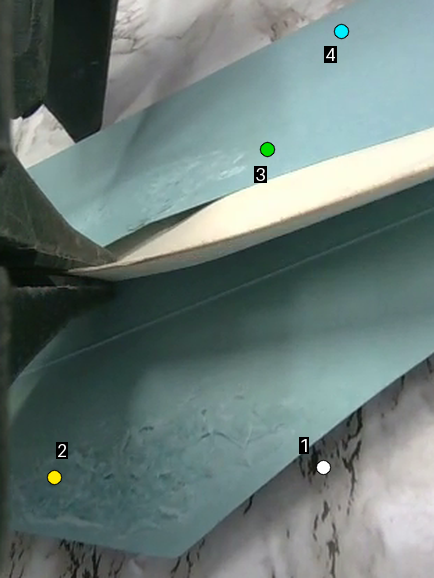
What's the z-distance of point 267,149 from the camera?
Approximately 0.160 m
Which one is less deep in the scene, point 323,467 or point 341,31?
Point 323,467
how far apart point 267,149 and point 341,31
Approximately 0.059 m
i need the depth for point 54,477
Approximately 0.112 m
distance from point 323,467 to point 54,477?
Approximately 0.056 m
